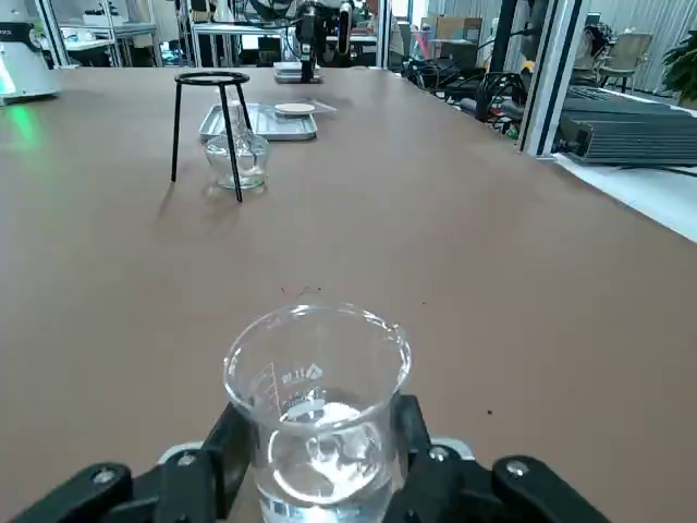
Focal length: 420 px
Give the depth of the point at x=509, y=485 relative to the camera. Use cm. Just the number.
9.3
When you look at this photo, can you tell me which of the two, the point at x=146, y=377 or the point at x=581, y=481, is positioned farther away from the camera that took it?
point at x=146, y=377
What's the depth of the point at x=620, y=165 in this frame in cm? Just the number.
67.6
